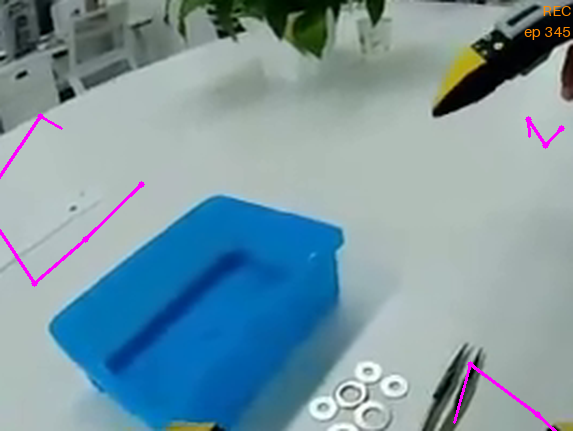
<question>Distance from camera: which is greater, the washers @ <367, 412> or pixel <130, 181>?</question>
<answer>pixel <130, 181></answer>
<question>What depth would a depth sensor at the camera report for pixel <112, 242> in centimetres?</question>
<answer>42.5 cm</answer>
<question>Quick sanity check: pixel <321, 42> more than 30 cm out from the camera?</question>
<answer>yes</answer>
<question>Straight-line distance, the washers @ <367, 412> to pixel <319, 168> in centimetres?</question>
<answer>29.6 cm</answer>
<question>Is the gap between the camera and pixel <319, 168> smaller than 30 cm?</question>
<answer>no</answer>
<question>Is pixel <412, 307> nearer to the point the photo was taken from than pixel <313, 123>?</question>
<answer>yes</answer>
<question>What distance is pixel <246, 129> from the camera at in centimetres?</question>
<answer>61.2 cm</answer>
